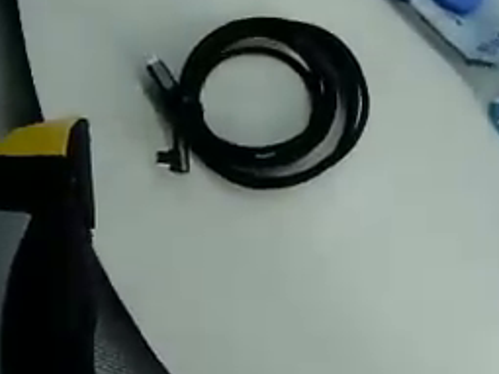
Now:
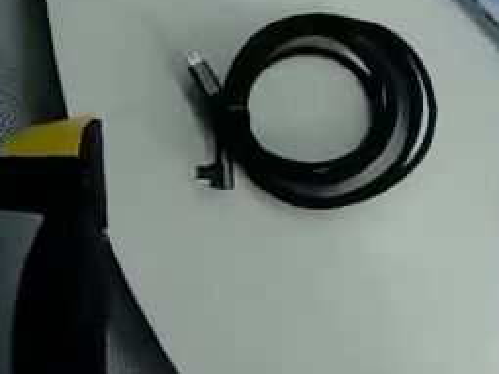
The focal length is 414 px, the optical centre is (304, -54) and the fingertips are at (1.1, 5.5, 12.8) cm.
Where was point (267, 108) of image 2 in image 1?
[217, 100]
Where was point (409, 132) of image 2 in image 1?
[347, 120]
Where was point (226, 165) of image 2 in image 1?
[182, 151]
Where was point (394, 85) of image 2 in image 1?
[332, 79]
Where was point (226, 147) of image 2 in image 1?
[182, 136]
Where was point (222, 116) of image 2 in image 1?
[177, 108]
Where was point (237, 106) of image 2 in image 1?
[189, 98]
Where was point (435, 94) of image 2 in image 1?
[368, 86]
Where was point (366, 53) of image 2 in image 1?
[306, 52]
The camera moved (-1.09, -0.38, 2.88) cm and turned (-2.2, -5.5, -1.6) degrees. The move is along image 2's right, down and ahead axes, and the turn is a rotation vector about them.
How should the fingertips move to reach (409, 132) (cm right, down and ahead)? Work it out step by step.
Match in image 1: (347, 120)
Lens distortion: too large to triangulate
Estimated depth ≈ 19.4 cm
Right of the camera ≈ 5.5 cm
Down from the camera ≈ 9.6 cm
From the fingertips = (right, down, depth) - fingertips = (5.5, 9.6, 19.4) - (1.1, 5.5, 12.8) = (4.4, 4.1, 6.6) cm
Would the fingertips close on that exact spot? no
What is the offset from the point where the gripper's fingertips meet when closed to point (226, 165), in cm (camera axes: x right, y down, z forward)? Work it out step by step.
Match in image 1: (182, 151)
Lens distortion: large, but it mostly cancels out here
Without the rotation = (182, 151) rotated by (2.2, 5.5, 1.6) degrees = (221, 124)
Parallax in y = 124 - 165 = -41 px
Pixels from centre = 124 - (-54) = 178 px
Depth = (focal length · move down - pixels from centre · move ahead) / parallax = (414 · (-0.38) - 178 · 2.88) / (-41) = (-157.32 - 512.64) / (-41) = -669.96 / (-41) = 16.3 cm
Right of the camera ≈ -3.5 cm
Down from the camera ≈ 9.7 cm
From the fingertips = (right, down, depth) - fingertips = (-3.5, 9.7, 16.3) - (1.1, 5.5, 12.8) = (-4.6, 4.2, 3.5) cm
Would the fingertips close on that exact spot? no
